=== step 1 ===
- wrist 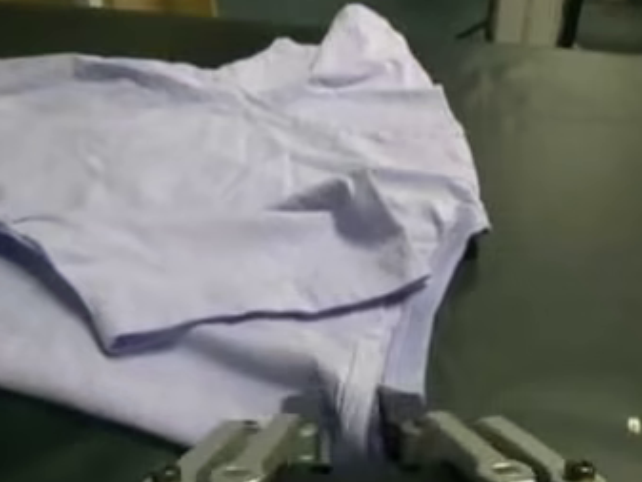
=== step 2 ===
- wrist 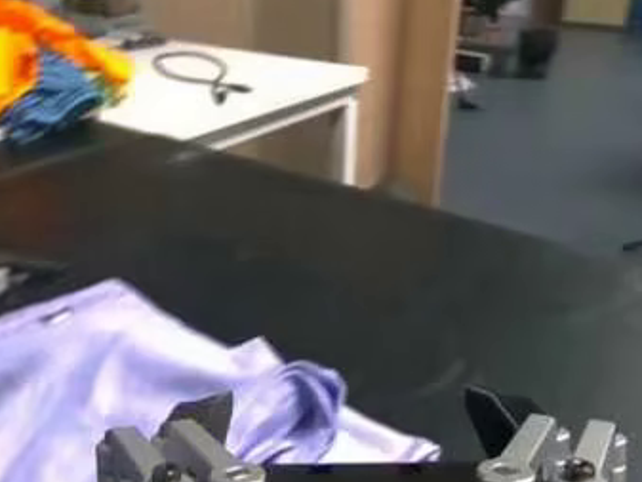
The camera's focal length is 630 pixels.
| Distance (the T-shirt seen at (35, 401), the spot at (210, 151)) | 50.4 cm |
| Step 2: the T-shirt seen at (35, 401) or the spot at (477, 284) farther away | the spot at (477, 284) |
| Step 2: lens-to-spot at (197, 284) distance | 52.0 cm |
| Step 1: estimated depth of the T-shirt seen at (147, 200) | 35.0 cm |
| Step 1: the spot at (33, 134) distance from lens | 41.9 cm |
